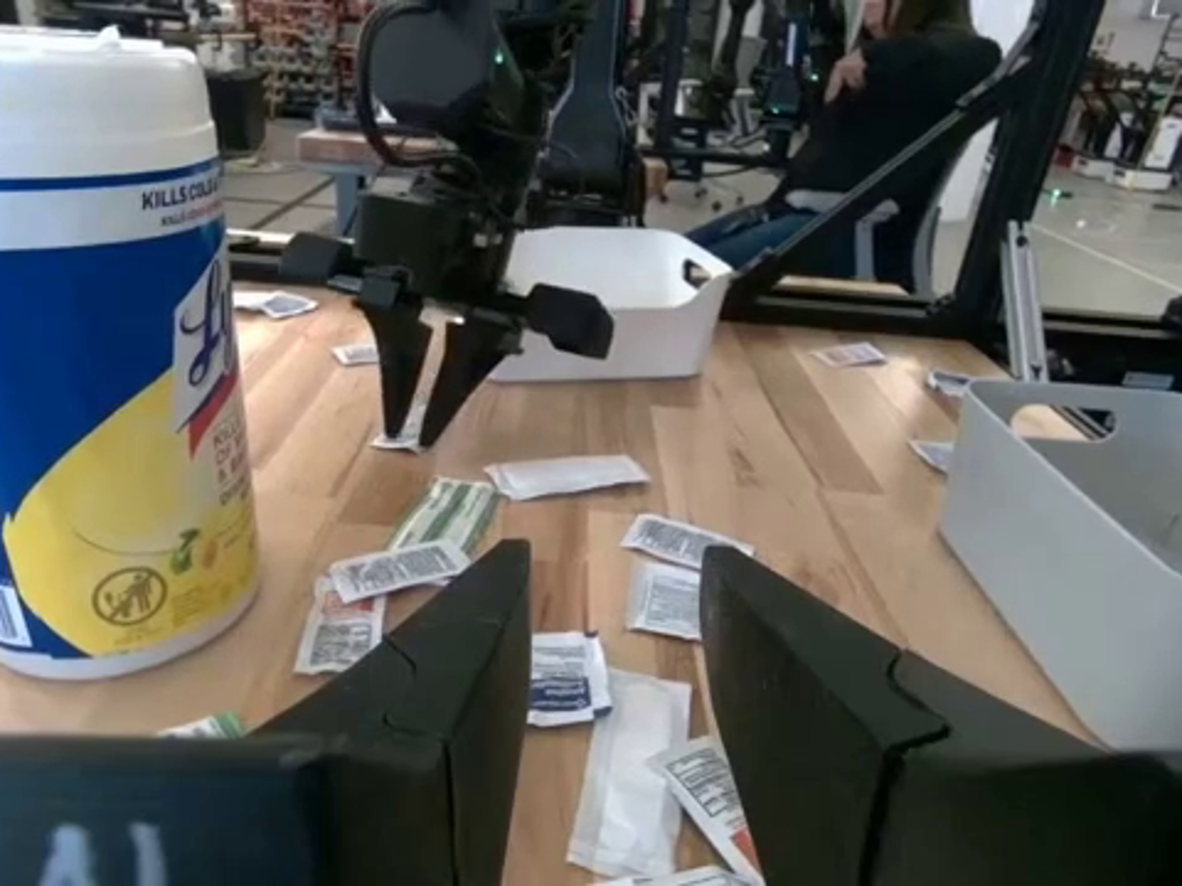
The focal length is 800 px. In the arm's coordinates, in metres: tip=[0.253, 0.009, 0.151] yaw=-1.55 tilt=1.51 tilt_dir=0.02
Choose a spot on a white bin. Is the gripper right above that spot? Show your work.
White bin: pixel (1158, 577)
Spot straight below the gripper: below the image
Offset right in the image ≈ 0.199 m
Offset up in the image ≈ 0.138 m
Image right, in the arm's axes = (cos(yaw), sin(yaw)) = (cos(-1.55), sin(-1.55)) = (0.021, -1.000)
Image up, in the arm's axes = (-sin(yaw), cos(yaw)) = (1.000, 0.021)
Move = offset right × image right + offset up × image up = 0.199 × (0.021, -1.000) + 0.138 × (1.000, 0.021) = (0.142, -0.196) m
Goal = tip + move = (0.253, 0.009) + (0.142, -0.196) = (0.395, -0.187) m
Length of the move = √(0.142² + (-0.196)²) = 0.242 m
Lined up (within 0.02 m)? 0.242 ≥ 0.02, so no
